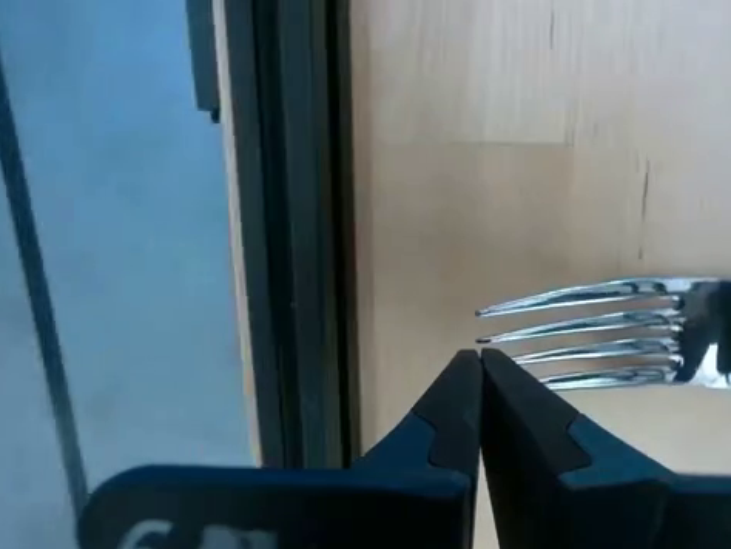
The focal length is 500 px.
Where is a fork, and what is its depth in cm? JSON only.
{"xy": [722, 340], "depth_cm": 11.1}
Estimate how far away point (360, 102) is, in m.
0.120
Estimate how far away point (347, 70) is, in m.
0.117
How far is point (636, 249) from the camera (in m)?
0.113
